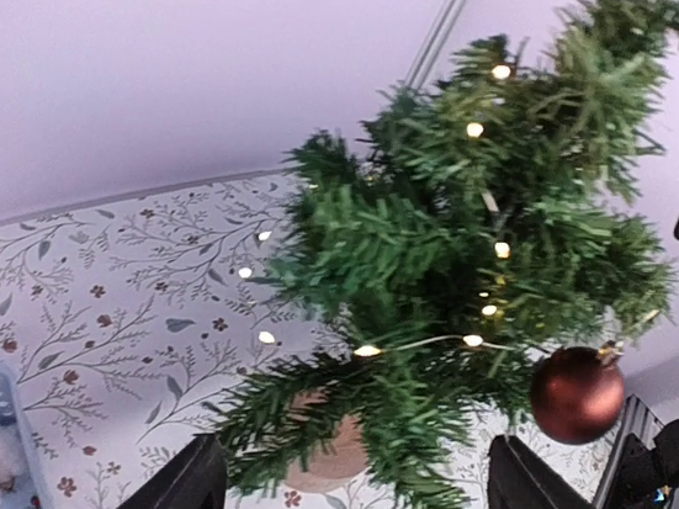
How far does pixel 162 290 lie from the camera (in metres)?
0.44

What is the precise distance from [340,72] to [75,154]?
17.30 inches

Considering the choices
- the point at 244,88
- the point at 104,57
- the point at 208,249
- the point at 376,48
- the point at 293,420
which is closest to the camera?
the point at 293,420

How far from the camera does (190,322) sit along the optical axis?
432mm

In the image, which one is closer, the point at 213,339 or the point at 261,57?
the point at 213,339

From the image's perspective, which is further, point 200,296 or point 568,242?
point 200,296

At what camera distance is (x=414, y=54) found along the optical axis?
0.76 m

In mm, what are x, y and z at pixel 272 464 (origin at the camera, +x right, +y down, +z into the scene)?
(-35, 108, 196)

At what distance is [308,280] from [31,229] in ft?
1.45

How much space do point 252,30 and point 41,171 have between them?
329 millimetres

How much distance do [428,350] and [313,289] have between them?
5.5 cm

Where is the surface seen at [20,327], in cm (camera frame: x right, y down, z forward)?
(-32.1, 7.4, 33.5)

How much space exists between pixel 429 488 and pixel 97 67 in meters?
0.51

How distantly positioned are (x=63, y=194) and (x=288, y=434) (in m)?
0.46

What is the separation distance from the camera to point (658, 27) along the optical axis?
11.0 centimetres

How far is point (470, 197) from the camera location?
0.516 ft

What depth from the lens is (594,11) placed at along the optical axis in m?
0.12

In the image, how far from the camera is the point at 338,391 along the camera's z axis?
0.810 ft

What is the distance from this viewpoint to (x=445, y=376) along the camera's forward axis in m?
0.17

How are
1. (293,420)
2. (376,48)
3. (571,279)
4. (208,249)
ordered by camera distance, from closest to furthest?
(571,279) → (293,420) → (208,249) → (376,48)

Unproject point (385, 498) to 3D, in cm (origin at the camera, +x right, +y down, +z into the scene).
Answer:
(4.3, 23.9, 36.3)

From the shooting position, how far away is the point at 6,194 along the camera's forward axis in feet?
1.33

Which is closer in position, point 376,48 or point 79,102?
point 79,102
